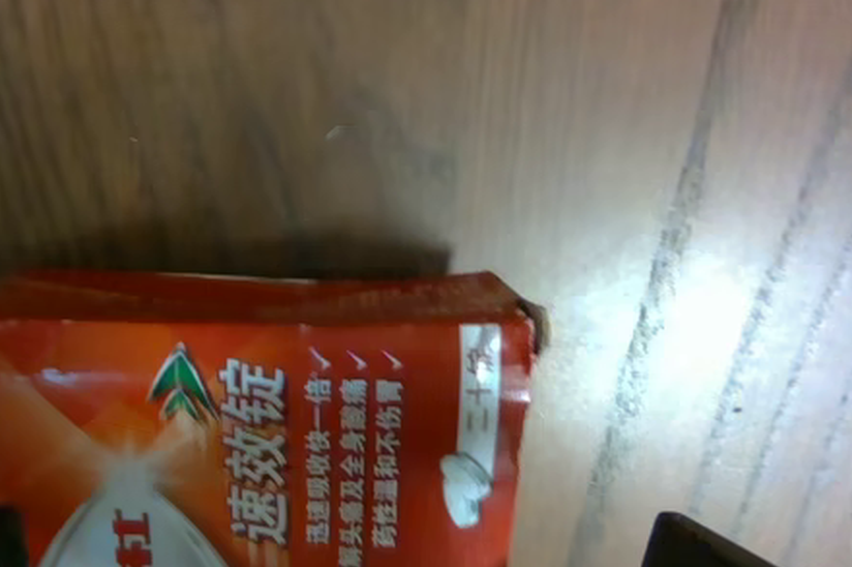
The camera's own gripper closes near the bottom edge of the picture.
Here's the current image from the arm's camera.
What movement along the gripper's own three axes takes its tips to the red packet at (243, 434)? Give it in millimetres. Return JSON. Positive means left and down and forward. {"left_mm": 13, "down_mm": -20, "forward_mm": 4}
